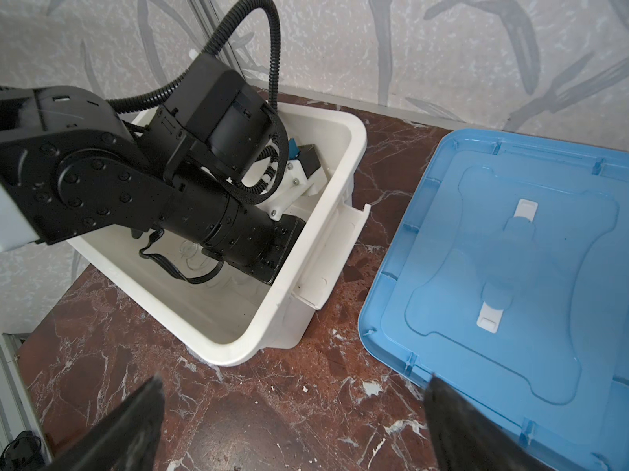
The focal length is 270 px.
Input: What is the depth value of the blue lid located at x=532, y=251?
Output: I'd estimate 30.6 cm.
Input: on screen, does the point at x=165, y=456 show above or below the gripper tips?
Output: The point at x=165, y=456 appears below the gripper tips in the image.
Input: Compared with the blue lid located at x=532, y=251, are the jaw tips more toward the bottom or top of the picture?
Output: The jaw tips are nearer the bottom of the picture than the blue lid located at x=532, y=251.
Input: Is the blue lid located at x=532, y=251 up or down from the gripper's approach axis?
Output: The gripper should go down.
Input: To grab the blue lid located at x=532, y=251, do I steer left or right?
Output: From what I can see, right.
